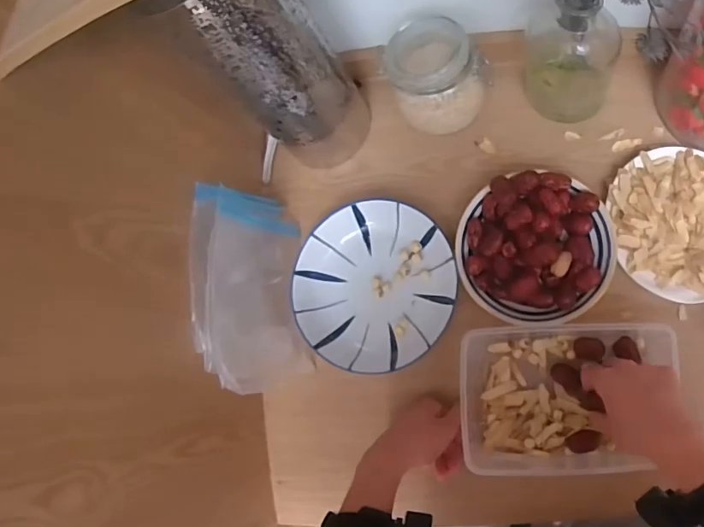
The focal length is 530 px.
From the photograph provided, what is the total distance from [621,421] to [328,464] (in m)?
0.365

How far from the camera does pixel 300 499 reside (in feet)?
2.095

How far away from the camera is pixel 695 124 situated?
505 mm

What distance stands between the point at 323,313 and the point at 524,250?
25.1cm

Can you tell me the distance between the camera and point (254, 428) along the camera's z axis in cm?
63.5

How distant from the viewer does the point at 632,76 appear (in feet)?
1.863

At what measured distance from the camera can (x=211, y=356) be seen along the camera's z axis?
1.744 ft

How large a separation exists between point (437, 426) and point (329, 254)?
238 millimetres

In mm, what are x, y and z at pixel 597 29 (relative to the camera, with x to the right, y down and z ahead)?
(231, -251, 462)

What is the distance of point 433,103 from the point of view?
1.858 feet

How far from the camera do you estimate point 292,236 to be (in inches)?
26.90

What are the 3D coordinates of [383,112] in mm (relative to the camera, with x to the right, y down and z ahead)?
(33, -198, 676)

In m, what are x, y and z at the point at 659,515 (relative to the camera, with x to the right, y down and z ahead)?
(0.250, 0.215, 0.350)

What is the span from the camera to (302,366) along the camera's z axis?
65.0 cm

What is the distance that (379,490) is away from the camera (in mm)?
488
